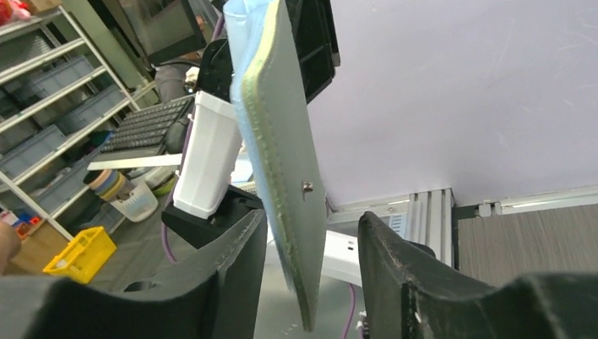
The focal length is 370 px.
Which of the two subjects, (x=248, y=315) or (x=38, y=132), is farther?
(x=38, y=132)

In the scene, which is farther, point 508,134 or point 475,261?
point 508,134

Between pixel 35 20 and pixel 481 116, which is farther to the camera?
pixel 35 20

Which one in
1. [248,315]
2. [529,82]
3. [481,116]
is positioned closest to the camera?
[248,315]

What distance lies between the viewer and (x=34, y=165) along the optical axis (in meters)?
3.256

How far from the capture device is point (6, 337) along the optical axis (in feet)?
0.105

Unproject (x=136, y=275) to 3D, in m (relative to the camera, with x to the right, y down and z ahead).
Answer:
(-1.200, 0.783, 2.750)

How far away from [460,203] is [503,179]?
0.349 ft

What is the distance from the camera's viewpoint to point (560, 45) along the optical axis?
54.2cm

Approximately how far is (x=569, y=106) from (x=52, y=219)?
12.190ft

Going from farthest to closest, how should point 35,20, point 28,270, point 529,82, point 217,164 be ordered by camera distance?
point 35,20
point 28,270
point 529,82
point 217,164

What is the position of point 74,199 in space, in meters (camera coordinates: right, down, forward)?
(-2.005, 0.274, 3.355)

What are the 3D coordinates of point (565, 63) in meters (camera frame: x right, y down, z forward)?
(0.424, -0.168, 0.556)

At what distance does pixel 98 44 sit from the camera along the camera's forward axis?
4.059 meters

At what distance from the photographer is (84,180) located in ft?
11.001

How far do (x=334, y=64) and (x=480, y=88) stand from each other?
0.472 m

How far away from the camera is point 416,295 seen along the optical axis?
0.062 metres

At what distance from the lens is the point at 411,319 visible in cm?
6.0

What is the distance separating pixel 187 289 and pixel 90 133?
4.290 metres

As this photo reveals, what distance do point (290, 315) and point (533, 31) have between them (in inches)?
25.27

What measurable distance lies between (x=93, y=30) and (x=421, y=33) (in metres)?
4.397

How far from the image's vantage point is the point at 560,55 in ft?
1.807

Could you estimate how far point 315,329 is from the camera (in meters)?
0.648
